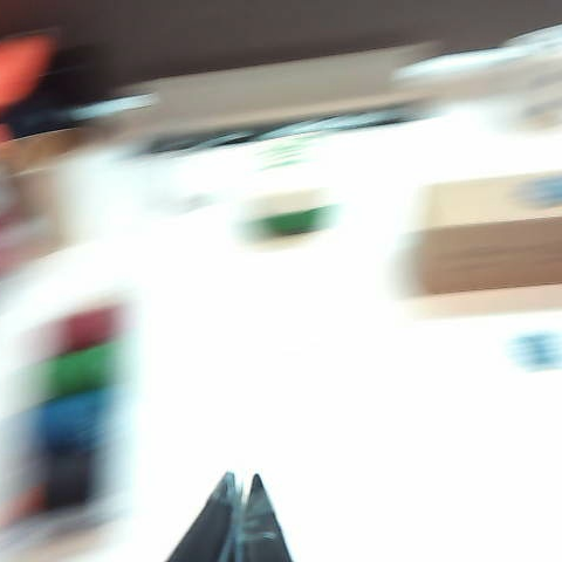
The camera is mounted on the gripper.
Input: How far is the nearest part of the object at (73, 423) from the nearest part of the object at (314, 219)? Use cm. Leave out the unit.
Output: 22
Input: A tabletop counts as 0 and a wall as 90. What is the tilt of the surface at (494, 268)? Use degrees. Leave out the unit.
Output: 88
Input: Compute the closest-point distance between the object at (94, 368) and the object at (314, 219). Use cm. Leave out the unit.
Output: 19
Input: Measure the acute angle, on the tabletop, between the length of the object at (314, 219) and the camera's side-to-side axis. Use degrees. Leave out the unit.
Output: 5
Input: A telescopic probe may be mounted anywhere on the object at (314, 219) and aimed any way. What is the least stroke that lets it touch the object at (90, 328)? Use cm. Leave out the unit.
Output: 16
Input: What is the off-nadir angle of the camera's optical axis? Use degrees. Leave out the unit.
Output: 49
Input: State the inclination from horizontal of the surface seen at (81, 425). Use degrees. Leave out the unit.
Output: 26
